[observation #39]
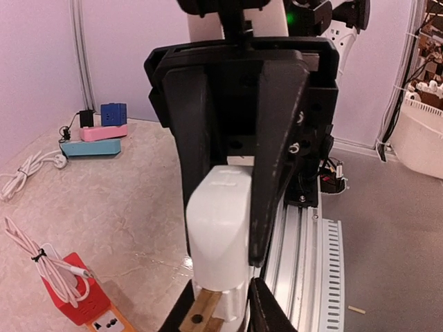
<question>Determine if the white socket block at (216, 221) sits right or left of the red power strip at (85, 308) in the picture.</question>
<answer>right</answer>
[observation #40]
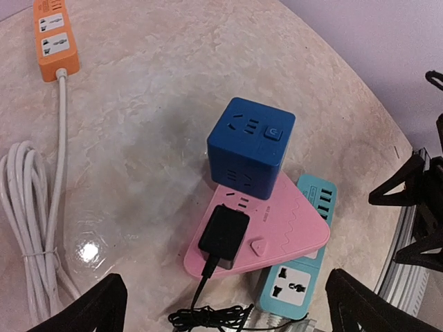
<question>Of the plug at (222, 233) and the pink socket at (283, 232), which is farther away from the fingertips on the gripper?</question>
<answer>the pink socket</answer>
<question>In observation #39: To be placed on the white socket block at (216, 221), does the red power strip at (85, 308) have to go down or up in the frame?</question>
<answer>up</answer>
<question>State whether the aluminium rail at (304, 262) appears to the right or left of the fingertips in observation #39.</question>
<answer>right</answer>
